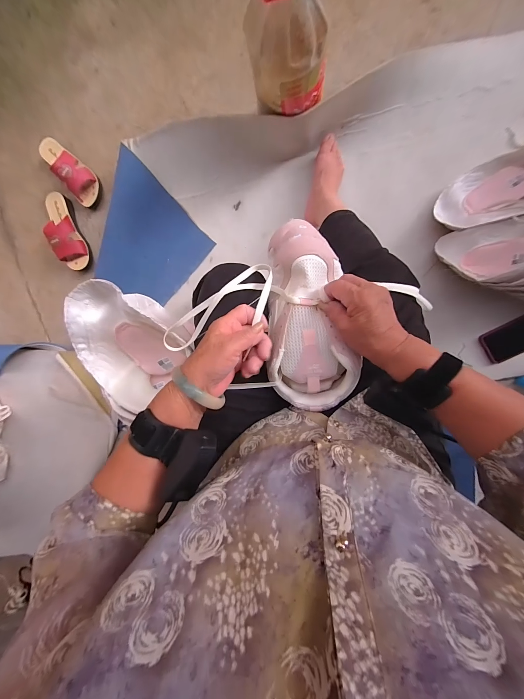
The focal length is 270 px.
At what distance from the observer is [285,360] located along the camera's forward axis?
0.345 m

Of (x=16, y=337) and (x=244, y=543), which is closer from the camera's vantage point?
(x=244, y=543)

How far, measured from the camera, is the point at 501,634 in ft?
0.465

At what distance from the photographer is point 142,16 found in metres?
0.693

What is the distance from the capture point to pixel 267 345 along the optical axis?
0.315 metres

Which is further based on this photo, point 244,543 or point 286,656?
point 244,543

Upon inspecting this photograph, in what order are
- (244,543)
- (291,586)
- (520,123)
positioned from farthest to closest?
(520,123), (244,543), (291,586)

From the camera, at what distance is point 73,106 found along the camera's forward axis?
2.434 ft

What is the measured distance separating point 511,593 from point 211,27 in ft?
3.717

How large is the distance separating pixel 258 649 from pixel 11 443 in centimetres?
118.1

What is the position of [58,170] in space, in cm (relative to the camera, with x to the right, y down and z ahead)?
(-54.3, -47.5, 69.5)

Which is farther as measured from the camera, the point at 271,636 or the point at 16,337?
the point at 16,337

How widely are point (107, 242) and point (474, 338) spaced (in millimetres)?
1003

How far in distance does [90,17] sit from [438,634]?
133.3 cm

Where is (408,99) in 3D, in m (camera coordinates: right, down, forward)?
(0.337, -0.579, 0.612)

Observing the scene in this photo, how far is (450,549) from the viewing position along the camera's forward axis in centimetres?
17.6

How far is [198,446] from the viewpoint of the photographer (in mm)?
240

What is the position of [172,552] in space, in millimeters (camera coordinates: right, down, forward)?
(-63, 141, 187)

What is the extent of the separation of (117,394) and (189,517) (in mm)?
295

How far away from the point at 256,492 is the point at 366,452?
0.099 meters

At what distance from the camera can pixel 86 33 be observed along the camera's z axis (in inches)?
28.19

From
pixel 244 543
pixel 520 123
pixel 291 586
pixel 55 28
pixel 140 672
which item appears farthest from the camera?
pixel 55 28

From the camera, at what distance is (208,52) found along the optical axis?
26.79 inches
